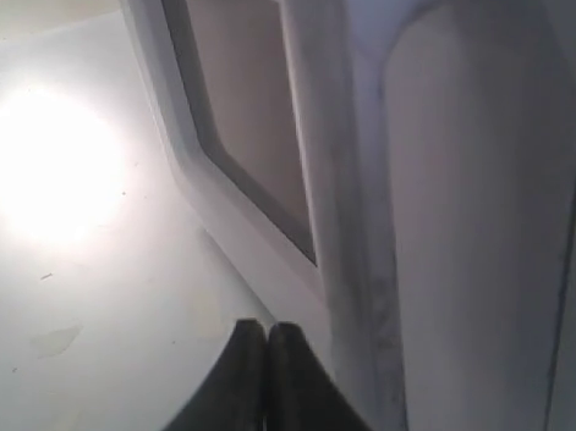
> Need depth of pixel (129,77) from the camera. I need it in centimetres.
It's about 81.4 cm away.
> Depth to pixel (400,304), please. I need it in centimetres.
Close to 15.0 cm.
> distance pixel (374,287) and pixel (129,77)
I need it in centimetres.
It's about 74.5 cm.
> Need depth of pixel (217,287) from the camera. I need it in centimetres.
Roughly 40.5 cm from the viewpoint.
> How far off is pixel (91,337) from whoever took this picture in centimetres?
About 38.3 cm.
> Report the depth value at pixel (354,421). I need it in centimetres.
Close to 8.3 cm.
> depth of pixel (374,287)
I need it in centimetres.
Roughly 13.7 cm.
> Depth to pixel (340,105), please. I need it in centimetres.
It's about 11.3 cm away.
